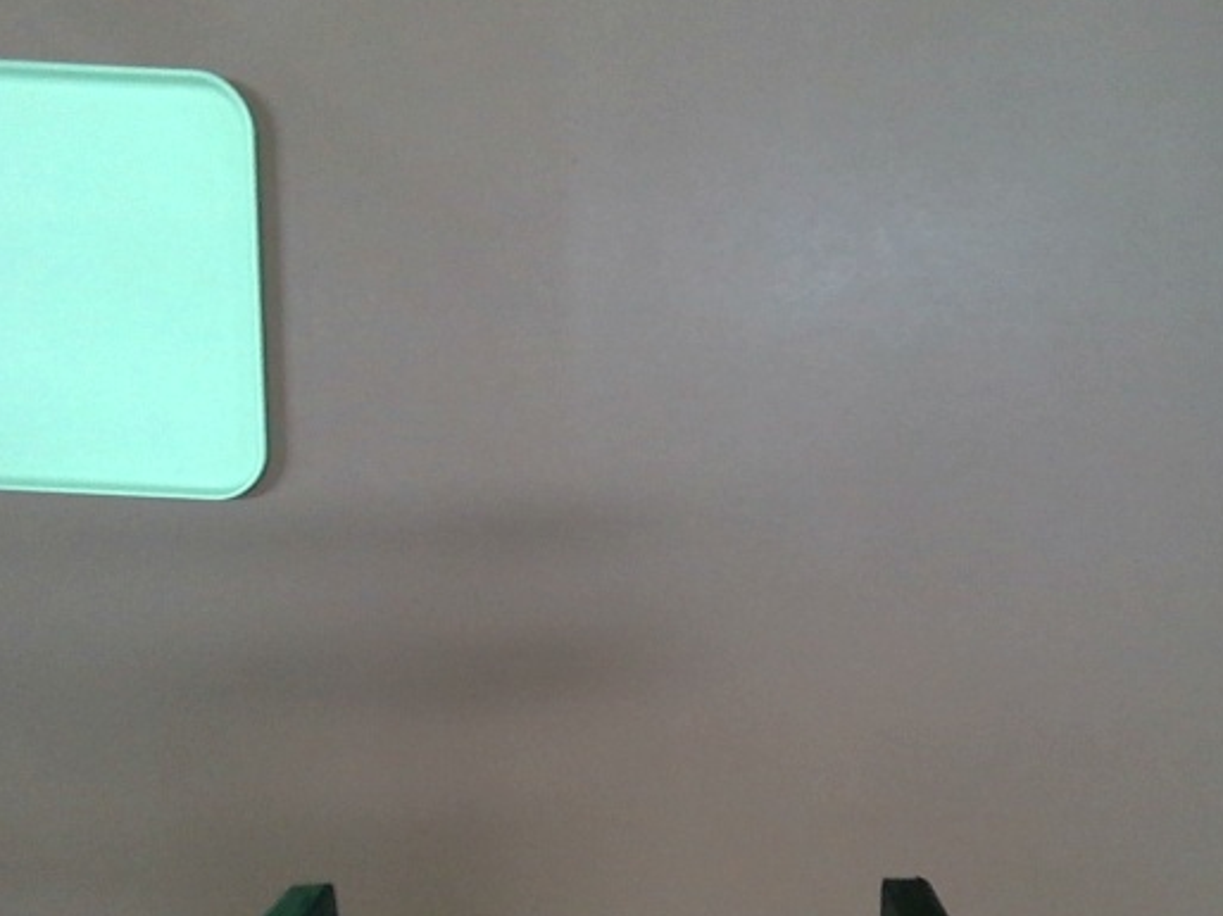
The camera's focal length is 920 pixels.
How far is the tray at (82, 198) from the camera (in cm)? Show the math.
True size: about 26.7 cm
Opposite edges: (85, 67), (85, 491)
Size in the image = 491 - 67 = 424 px
Distance = focal length * true size / size in the image = 920 * 26.7 / 424 = 57.9 cm
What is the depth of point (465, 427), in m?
0.610
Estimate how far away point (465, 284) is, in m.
0.592
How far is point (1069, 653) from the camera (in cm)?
63.1
